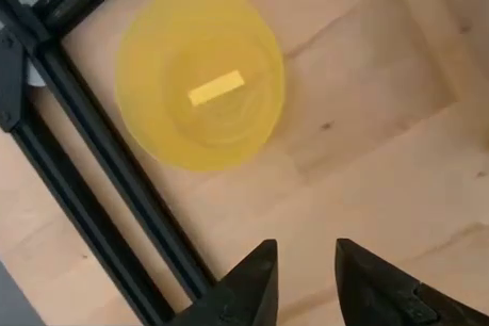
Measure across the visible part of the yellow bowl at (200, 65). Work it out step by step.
Physical size ≈ 13.0 cm
Edges: (116, 85), (283, 85)
Apparent size = 283 − 116 = 167 px
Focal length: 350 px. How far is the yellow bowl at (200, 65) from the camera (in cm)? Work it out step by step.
Distance from the camera = focal length × physical size / apparent size = 350 × 13.0 / 167 = 27.2 cm
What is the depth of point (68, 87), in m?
0.271
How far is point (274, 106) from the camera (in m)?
0.257
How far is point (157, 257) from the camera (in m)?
0.304
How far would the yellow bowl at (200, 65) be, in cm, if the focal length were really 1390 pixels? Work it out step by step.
Distance from the camera = focal length × physical size / apparent size = 1390 × 13.0 / 167 = 108.2 cm
